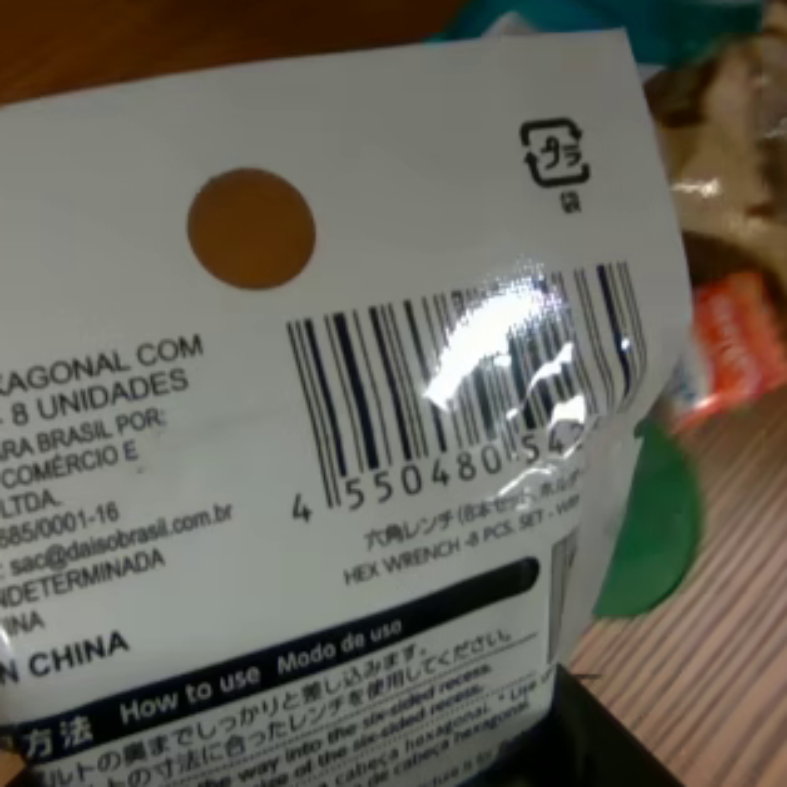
**From the viewpoint of someone standing in front of the camera but facing toward the lens, on which side, right or left, does the white hex-wrench package sit relative to the orange packet at column 738, row 349?**
right

**An arm moving in from the image's right side grabs the first object it reaches horizontally. Which is it, the orange packet at column 738, row 349 or the barcode?**
the orange packet

**If the picture were reflected across its vertical centre line, is the barcode then to the left or right of the white hex-wrench package?**
left

**Applying a synthetic depth-of-field filter focused right near the lens, which would lose less detail, the orange packet at column 738, row 349 or the barcode?**
the barcode

